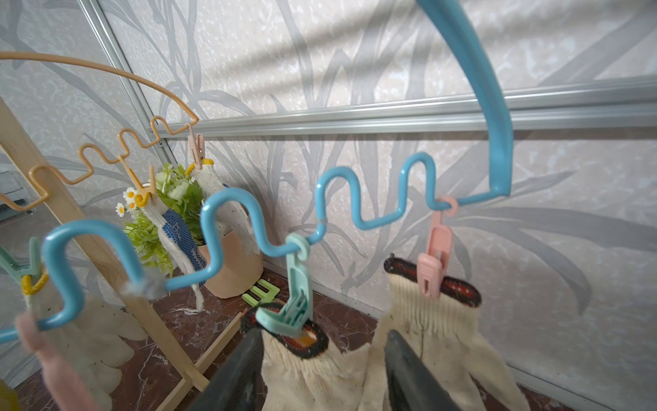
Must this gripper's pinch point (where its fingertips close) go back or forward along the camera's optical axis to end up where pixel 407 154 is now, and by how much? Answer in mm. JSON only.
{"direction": "forward", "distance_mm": 233}

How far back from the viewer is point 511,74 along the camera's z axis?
0.758 feet

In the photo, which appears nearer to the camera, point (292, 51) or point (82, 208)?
point (292, 51)

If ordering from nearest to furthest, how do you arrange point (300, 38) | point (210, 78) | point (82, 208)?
1. point (300, 38)
2. point (210, 78)
3. point (82, 208)

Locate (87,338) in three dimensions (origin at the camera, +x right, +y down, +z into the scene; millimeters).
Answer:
(-319, 168, 316)

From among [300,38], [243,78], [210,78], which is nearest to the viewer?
[300,38]

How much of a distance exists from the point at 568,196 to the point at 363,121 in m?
0.240

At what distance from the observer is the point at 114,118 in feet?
2.101

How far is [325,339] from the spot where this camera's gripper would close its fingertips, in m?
0.049

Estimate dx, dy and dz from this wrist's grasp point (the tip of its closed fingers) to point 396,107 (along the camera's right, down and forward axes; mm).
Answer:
(88, -160, 178)

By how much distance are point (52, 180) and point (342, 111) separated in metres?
0.355

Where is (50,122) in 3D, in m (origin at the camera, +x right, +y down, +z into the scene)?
(-0.646, -0.189, 0.551)

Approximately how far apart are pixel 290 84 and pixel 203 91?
10.05 inches

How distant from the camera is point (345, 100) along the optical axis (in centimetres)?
34.1

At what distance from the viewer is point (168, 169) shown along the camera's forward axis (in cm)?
50.2

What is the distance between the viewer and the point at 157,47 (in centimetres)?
52.8

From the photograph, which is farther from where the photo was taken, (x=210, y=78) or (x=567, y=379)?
(x=210, y=78)

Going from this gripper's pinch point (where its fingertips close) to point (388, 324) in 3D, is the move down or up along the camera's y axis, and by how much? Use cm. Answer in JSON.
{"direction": "down", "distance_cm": 3.6}

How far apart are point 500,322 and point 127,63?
101.1 cm

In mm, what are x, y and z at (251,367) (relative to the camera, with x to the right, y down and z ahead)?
(-24, 52, 80)

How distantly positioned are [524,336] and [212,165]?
1.903ft

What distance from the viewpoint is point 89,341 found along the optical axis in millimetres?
319

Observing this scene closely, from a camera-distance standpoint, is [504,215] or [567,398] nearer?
[504,215]

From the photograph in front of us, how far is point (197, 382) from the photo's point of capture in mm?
423

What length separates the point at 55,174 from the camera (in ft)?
0.883

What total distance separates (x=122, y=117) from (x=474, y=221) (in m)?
0.883

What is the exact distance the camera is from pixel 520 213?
0.284m
